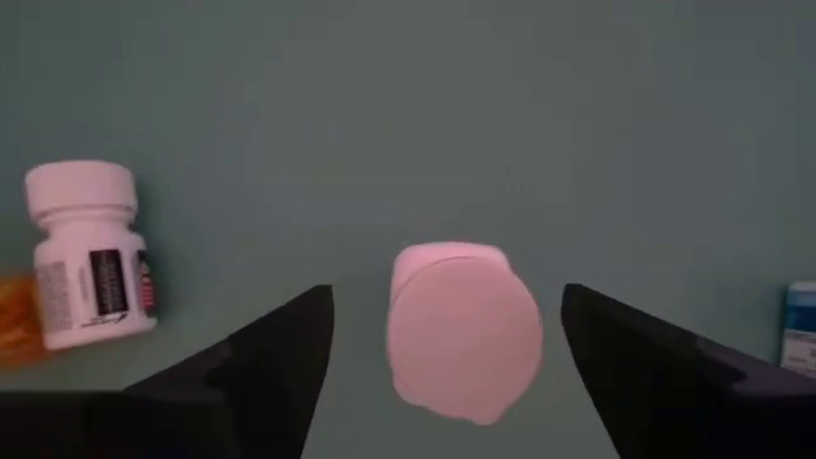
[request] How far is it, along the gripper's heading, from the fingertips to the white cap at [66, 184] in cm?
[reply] 5.8
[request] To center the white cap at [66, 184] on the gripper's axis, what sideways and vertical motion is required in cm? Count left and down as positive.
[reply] 14.4, -1.9
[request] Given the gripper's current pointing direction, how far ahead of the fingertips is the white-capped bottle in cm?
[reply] 3.8
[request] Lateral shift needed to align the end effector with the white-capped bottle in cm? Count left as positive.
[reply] 12.7
